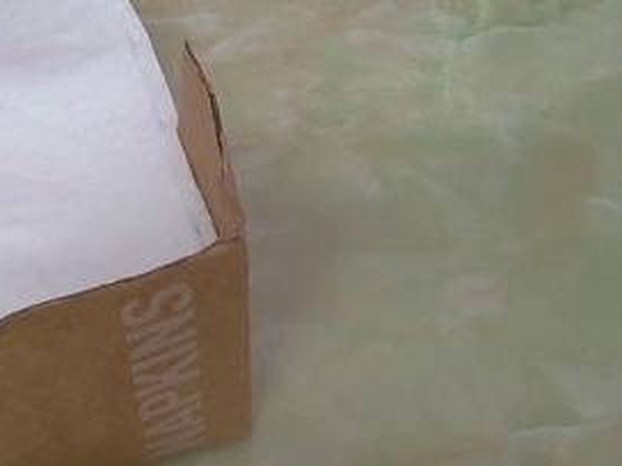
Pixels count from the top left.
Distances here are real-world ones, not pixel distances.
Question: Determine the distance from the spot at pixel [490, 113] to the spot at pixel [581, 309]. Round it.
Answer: I get 3 inches.

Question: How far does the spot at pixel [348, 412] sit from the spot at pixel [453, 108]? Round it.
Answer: 4 inches or so.

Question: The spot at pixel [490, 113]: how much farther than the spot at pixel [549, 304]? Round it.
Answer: The gap is 2 inches.

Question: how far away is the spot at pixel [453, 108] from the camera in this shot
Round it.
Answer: The camera is 10 inches from the spot at pixel [453, 108].

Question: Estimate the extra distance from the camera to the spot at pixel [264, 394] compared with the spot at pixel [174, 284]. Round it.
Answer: Roughly 2 inches.

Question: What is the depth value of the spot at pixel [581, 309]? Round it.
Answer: Roughly 8 inches from the viewpoint.

